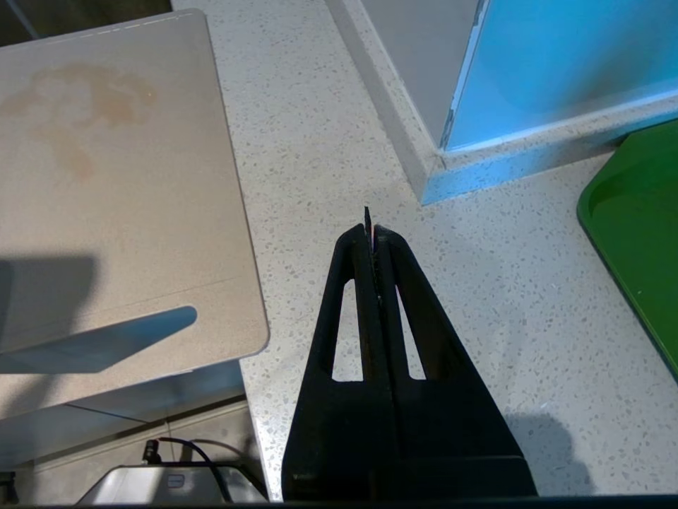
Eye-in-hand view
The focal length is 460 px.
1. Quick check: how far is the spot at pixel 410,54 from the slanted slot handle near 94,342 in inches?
12.7
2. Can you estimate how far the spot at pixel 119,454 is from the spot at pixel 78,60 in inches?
37.3
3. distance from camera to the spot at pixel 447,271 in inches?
14.0
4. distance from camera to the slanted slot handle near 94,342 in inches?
13.4
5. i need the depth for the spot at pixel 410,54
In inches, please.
13.3
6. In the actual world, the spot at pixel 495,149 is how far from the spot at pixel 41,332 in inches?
14.7
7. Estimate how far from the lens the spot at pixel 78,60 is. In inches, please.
17.9
